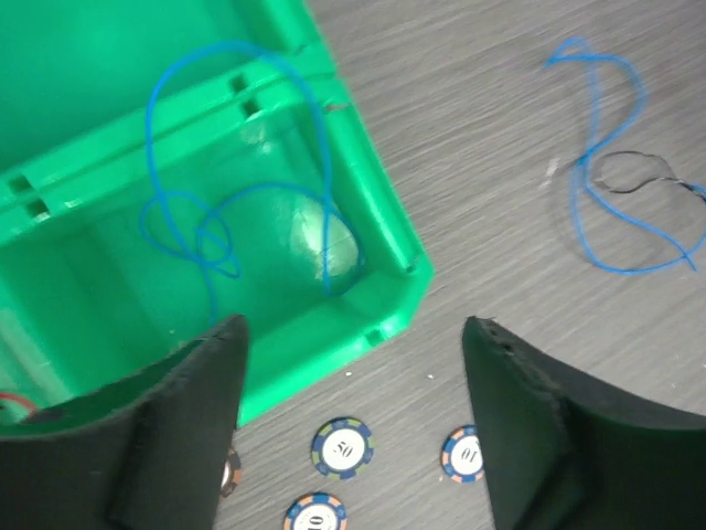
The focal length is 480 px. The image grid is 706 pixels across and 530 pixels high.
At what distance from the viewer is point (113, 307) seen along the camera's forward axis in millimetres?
262

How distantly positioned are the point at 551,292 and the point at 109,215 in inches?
11.04

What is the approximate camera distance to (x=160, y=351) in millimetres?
270

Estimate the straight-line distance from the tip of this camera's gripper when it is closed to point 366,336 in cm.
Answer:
6.9

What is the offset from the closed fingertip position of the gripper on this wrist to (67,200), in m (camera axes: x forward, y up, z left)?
(0.034, 0.043, 0.110)

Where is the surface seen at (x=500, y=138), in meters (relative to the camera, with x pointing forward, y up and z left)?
(0.309, 0.083, -0.097)

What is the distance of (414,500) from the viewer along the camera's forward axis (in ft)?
1.05

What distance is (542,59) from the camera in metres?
0.31

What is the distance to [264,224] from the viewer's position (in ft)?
0.91

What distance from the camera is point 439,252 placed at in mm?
307

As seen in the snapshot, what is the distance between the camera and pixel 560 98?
0.32 meters

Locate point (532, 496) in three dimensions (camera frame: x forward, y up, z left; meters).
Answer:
(0.089, -0.044, -0.034)

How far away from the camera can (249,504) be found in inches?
11.51

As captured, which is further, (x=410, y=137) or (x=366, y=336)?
(x=410, y=137)

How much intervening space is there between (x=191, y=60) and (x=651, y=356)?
1.242 ft

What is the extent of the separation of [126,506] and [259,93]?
0.540 ft

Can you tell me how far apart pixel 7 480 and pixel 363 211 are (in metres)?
0.21

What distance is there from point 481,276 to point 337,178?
0.12 meters

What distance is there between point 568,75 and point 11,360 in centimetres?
34.7

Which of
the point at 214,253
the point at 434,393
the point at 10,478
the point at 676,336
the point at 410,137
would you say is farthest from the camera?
the point at 676,336

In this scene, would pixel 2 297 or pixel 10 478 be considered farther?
pixel 2 297

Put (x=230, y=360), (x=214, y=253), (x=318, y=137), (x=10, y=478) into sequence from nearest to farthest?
(x=10, y=478)
(x=230, y=360)
(x=318, y=137)
(x=214, y=253)

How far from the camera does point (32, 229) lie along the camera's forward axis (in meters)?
0.19

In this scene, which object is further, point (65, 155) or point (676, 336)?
point (676, 336)

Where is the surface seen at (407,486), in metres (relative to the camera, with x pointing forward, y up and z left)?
(0.317, -0.148, -0.037)

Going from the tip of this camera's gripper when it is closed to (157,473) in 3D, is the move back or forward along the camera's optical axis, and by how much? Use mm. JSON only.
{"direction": "back", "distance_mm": 69}

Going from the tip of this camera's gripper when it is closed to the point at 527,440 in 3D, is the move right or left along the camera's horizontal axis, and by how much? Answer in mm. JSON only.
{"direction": "right", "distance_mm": 31}
